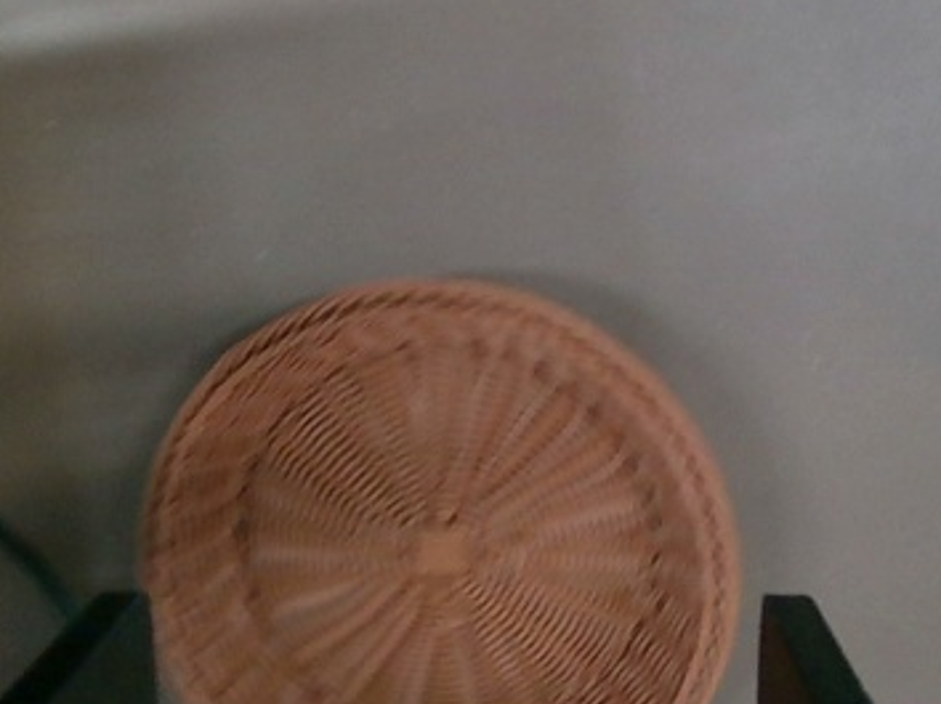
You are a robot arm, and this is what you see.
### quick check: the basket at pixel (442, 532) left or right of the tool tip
Left.

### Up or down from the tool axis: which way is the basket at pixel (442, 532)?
Down.

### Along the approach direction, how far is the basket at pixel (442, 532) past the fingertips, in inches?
13.9 inches.

